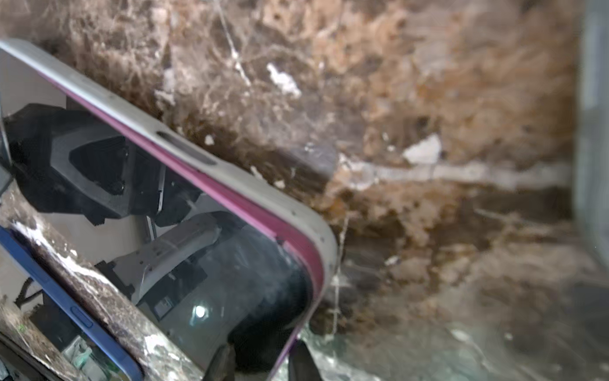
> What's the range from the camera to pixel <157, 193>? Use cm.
8.8 centimetres
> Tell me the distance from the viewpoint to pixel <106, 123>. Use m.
0.085 metres
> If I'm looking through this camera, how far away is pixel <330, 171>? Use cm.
7.7 centimetres
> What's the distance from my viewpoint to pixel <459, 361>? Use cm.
8.3 centimetres
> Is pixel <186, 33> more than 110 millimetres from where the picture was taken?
no
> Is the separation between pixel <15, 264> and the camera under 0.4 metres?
yes
